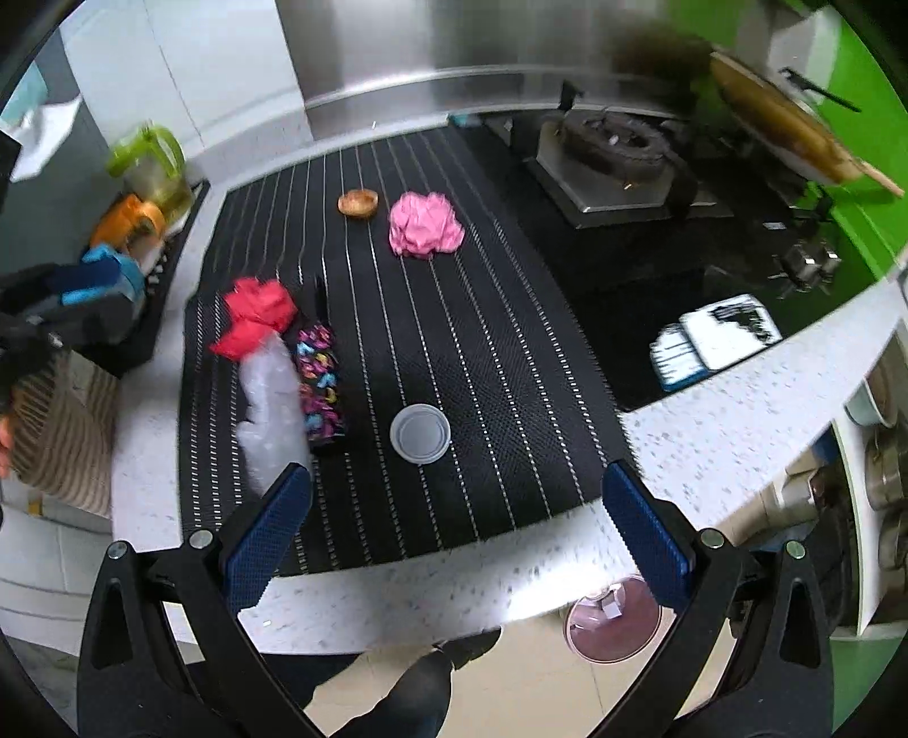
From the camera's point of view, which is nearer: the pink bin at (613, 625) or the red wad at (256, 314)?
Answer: Pretty sure it's the red wad.
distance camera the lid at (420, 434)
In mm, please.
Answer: About 187 millimetres.
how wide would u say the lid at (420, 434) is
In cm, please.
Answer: Probably around 3 centimetres.
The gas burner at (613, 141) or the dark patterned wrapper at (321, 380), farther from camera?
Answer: I think the gas burner.
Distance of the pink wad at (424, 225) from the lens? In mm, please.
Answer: Its depth is about 226 millimetres.
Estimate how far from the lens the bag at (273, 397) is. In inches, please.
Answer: I'd estimate 6 inches.
